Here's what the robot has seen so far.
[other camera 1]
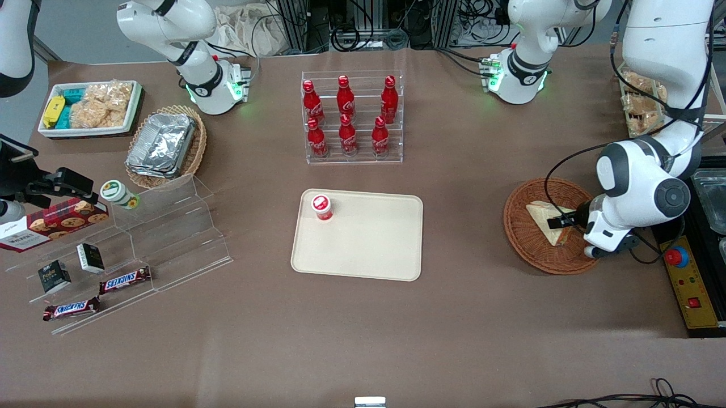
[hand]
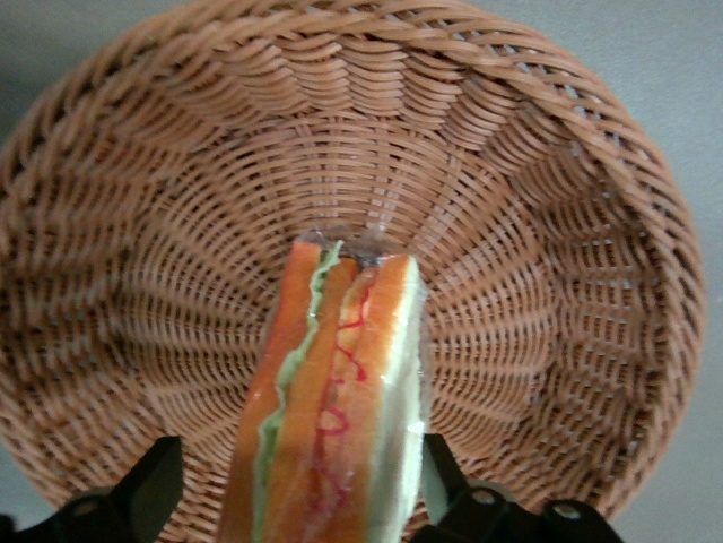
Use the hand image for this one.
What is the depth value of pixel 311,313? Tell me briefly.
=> That's 155 mm.
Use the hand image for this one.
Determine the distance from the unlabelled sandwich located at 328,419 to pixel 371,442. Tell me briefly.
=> 14 mm or so.
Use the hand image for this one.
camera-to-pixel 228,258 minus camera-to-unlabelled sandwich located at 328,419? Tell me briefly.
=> 72 mm, approximately.
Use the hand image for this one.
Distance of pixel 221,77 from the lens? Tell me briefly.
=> Roughly 150 mm from the viewpoint.
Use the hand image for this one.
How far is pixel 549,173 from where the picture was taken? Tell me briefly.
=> Close to 167 mm.
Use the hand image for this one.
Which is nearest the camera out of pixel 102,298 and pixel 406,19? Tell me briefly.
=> Closer: pixel 406,19
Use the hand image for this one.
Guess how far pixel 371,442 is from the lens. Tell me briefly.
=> I'd say 125 mm.
